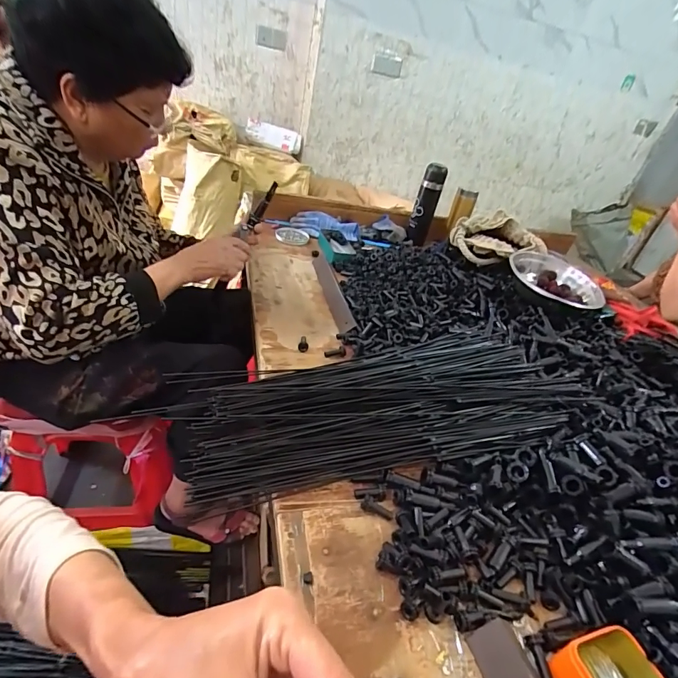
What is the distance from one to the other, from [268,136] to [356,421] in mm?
2280

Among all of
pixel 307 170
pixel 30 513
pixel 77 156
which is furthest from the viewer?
pixel 307 170

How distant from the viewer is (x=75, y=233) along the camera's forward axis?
617 mm

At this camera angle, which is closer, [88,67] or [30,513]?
[30,513]

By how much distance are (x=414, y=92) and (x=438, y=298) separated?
80.74 inches

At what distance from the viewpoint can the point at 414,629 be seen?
0.39 m

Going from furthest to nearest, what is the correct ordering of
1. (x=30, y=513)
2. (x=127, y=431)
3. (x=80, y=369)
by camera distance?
(x=127, y=431)
(x=80, y=369)
(x=30, y=513)

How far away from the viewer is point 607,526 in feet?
1.56

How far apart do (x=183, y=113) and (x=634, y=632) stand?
224.5 cm

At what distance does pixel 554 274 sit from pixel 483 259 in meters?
0.17

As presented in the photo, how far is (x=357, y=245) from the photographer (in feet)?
3.70

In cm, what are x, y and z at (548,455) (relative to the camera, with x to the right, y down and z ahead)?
(28.1, 15.6, 54.2)

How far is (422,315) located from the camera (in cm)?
82.1

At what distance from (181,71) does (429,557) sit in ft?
2.58

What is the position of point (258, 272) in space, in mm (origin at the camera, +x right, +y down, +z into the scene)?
(-182, -150, 912)

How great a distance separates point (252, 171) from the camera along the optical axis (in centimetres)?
203.6

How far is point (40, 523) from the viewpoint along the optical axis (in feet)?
1.01

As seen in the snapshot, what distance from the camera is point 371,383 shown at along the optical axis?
0.60 metres

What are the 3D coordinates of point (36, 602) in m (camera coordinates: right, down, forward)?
(-0.199, 0.174, 0.266)

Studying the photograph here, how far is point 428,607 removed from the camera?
0.40 meters

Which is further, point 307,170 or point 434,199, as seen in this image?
point 307,170

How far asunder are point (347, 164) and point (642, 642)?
2455mm

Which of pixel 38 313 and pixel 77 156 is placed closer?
pixel 38 313
